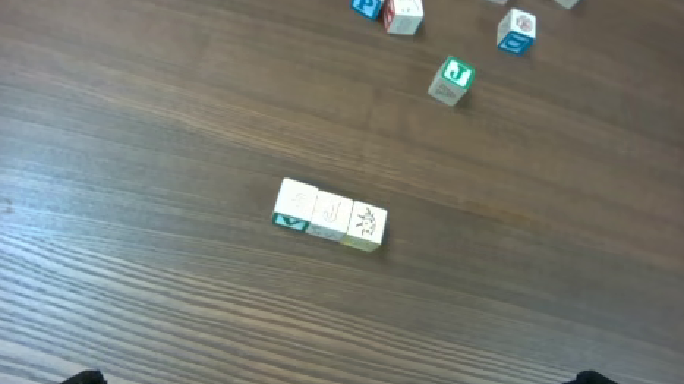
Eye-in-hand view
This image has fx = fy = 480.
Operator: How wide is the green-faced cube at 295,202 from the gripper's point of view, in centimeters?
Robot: 2.9
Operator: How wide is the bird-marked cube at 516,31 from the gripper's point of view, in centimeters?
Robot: 3.9
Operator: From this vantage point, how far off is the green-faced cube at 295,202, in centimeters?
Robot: 37.9
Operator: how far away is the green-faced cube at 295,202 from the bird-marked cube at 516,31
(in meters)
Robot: 0.313
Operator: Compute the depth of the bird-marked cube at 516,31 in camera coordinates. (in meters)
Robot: 0.498
